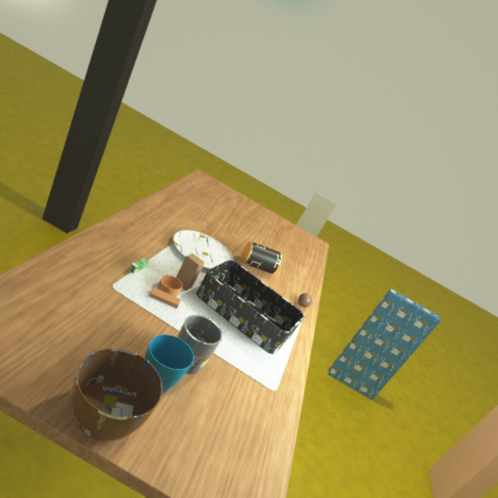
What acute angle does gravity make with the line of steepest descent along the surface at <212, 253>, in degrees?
90°
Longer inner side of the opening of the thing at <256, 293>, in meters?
0.245 m
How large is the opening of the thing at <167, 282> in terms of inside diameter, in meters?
0.052 m
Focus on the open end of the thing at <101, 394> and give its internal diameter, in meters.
0.131 m
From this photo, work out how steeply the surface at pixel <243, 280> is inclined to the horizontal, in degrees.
90°
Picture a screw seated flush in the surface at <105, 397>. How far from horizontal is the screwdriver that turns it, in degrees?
90°
